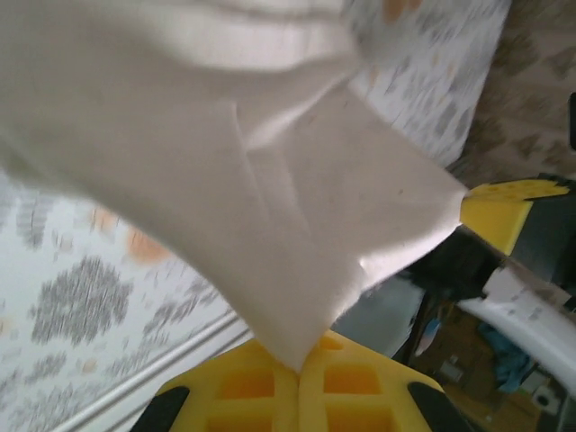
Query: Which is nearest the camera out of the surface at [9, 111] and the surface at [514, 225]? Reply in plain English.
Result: Closer: the surface at [9, 111]
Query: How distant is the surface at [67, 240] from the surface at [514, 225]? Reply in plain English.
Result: I get 25.8 centimetres.
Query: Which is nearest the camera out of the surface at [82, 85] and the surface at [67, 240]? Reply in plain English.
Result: The surface at [82, 85] sits closer.
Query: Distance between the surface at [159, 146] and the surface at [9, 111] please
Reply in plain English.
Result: About 6.3 centimetres, straight-line.
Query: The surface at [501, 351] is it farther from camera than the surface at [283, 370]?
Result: yes
